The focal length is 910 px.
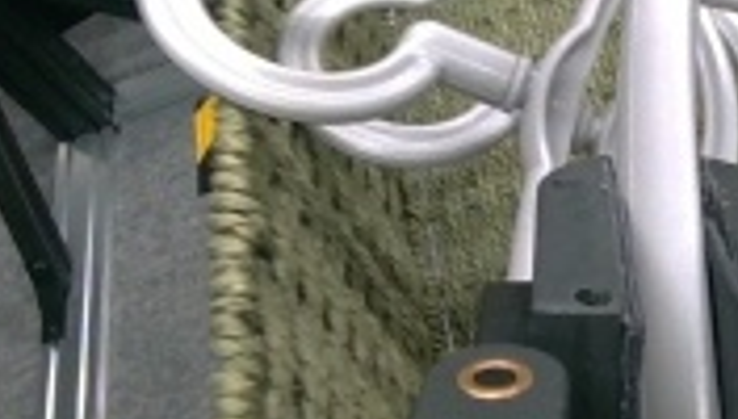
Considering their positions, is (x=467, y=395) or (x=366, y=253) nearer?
(x=467, y=395)

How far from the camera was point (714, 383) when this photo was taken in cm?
8.4

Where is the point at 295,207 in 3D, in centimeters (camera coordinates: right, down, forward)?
(-1.4, 0.0, 19.5)

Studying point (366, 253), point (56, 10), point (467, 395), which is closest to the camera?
point (467, 395)

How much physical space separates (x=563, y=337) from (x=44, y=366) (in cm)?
117.0

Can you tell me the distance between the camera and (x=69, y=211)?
1299mm

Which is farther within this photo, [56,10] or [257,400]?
[56,10]

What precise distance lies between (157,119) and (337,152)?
1.139 m

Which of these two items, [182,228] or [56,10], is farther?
[56,10]

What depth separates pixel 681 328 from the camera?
0.087 metres

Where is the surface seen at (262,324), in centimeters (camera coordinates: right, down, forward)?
(-1.7, 1.9, 15.7)

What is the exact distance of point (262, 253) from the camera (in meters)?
0.168

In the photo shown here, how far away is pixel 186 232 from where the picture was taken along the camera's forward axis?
1.201m

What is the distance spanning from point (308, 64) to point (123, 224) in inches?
41.90

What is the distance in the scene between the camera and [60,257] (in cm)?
120.5

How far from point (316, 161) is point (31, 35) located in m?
1.121

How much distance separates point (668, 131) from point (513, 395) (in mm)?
45

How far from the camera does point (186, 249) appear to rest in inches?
46.71

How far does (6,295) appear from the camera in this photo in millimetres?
1256

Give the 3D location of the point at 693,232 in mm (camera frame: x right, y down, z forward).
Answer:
(34, 3, 92)

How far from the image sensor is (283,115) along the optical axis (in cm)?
18.3

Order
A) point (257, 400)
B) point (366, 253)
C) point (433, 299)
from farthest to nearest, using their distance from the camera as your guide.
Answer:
point (433, 299) → point (366, 253) → point (257, 400)

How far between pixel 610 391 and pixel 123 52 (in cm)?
138.6
